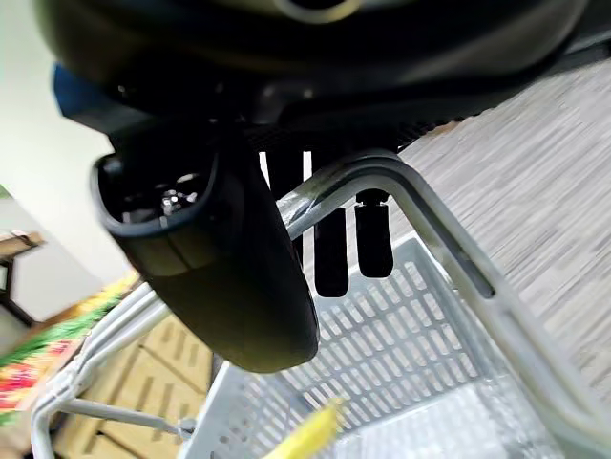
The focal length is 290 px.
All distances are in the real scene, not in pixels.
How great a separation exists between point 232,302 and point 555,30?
0.247 feet

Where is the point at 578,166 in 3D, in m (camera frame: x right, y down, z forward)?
(1.123, -0.299, 1.171)

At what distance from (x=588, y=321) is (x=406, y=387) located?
0.691 meters

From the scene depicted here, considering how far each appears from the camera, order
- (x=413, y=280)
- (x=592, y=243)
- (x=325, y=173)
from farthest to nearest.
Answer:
(x=592, y=243)
(x=413, y=280)
(x=325, y=173)

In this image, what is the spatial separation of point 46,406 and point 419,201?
8.79 inches

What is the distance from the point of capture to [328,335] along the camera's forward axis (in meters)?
0.349

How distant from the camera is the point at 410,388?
1.068ft

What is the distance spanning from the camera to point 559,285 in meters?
0.821

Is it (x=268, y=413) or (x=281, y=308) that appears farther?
(x=268, y=413)

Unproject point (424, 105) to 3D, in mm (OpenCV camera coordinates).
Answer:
(23, -26, 55)

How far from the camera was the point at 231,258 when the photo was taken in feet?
0.184

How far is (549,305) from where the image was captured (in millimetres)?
796

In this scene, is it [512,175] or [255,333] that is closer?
[255,333]

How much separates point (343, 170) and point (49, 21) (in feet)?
0.208

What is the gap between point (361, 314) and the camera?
33.9 centimetres

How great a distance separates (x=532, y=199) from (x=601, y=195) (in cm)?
23.3

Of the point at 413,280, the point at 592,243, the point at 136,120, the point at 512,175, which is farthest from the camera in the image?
the point at 512,175

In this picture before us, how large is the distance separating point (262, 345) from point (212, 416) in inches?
9.74

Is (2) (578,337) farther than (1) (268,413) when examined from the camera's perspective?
Yes

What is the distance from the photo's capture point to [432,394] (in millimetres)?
326

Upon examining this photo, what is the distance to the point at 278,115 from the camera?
0.057m

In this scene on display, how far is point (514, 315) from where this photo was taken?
0.237 ft

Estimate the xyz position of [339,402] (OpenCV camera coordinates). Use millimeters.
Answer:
(39, 187, 332)
